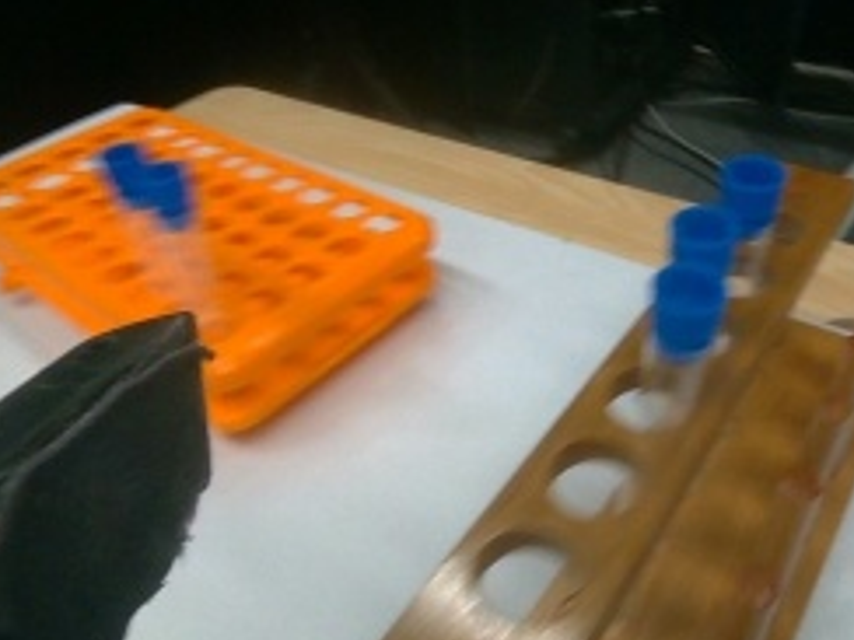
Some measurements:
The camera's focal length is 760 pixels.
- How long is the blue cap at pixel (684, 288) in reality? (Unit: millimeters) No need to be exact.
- 19 millimetres.
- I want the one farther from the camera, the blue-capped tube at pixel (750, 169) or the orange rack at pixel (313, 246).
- The orange rack.
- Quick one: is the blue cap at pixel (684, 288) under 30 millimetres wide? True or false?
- True.
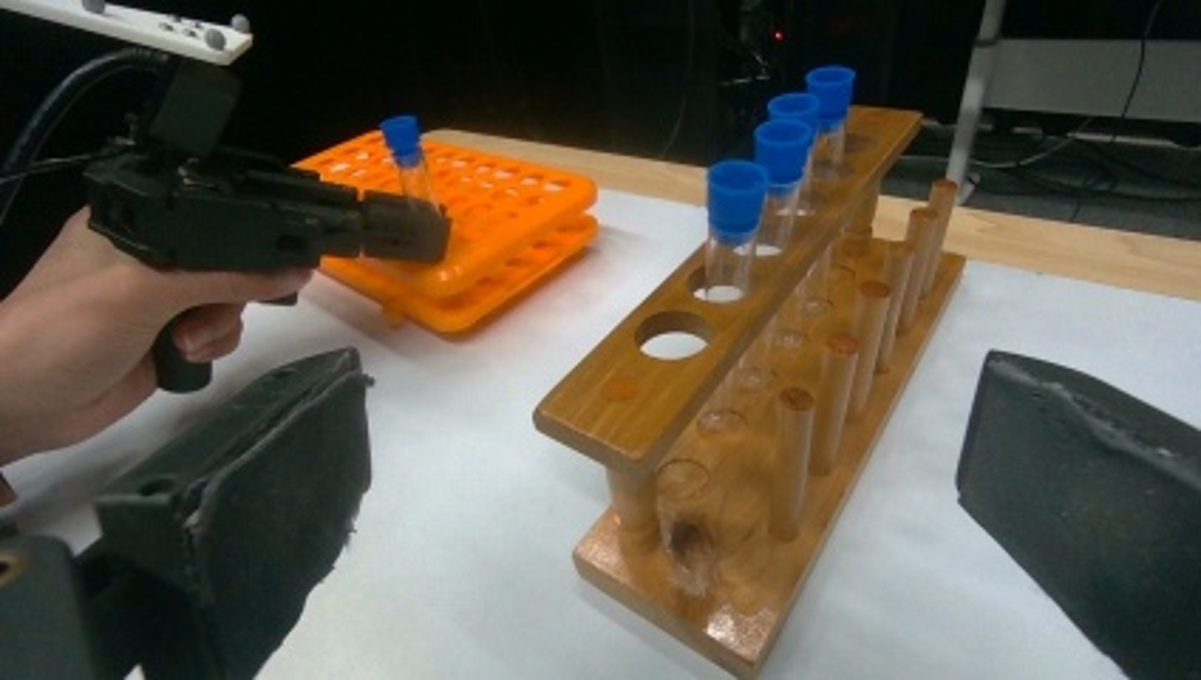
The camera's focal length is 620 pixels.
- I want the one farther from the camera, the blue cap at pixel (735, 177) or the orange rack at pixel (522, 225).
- The orange rack.
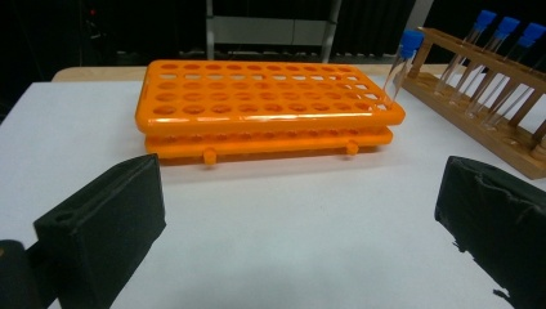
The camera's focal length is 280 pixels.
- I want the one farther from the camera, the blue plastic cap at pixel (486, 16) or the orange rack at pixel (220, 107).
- The blue plastic cap.
